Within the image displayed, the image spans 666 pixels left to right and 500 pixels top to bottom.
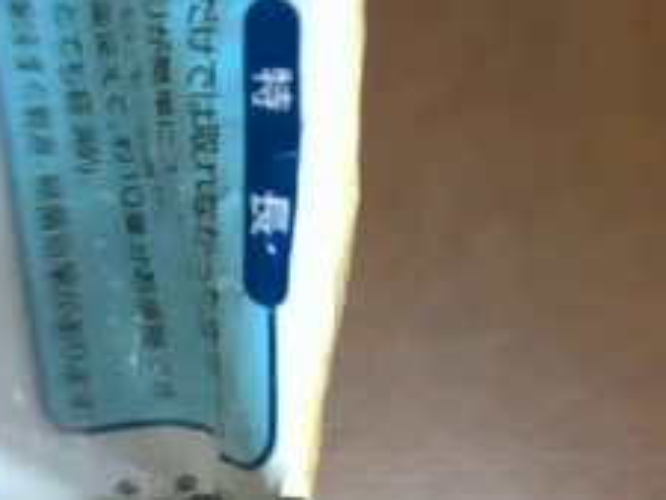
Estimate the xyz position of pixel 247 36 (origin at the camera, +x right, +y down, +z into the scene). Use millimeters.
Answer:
(-15, -36, 160)

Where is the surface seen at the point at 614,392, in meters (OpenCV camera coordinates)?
(0.062, 0.031, 0.222)

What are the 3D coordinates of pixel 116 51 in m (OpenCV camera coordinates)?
(-0.035, -0.032, 0.151)

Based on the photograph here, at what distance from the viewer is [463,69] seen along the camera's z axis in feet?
0.659

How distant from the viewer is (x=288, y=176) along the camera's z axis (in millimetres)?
168

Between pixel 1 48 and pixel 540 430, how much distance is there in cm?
13.9

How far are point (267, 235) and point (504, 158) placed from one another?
0.065 metres

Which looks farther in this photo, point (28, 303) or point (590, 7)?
point (590, 7)

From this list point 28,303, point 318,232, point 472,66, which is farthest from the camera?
point 472,66

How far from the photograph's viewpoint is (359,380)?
19.9cm

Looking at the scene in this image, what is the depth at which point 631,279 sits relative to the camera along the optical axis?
221mm

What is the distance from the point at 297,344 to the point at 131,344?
0.109 feet

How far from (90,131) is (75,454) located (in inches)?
2.16

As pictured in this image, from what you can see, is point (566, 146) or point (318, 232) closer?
point (318, 232)

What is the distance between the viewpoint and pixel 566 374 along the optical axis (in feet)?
0.713

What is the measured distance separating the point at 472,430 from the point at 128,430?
8.0cm

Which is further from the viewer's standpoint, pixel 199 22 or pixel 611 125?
pixel 611 125

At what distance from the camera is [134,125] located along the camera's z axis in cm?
15.3

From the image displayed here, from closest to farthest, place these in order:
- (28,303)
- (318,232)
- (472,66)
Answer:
(28,303)
(318,232)
(472,66)

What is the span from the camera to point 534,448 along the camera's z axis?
0.709ft

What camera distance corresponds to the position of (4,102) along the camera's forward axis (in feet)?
0.483

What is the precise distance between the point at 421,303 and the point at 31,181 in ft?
0.286

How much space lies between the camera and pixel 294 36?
0.166 m
